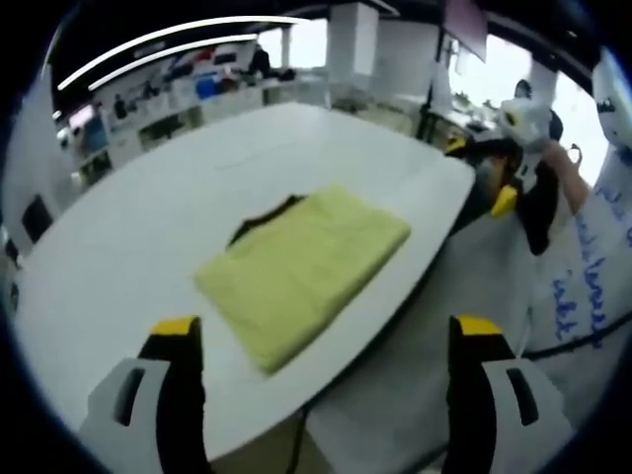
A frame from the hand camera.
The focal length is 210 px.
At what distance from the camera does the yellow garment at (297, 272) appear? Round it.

33 centimetres

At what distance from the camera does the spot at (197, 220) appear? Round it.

40 centimetres

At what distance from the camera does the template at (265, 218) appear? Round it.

39 centimetres

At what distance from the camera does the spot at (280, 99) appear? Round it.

224 centimetres

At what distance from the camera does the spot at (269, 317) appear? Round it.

27 centimetres

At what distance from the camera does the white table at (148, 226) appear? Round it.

38 centimetres

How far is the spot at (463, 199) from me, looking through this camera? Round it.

50 centimetres

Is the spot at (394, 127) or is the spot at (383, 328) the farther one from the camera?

the spot at (394, 127)

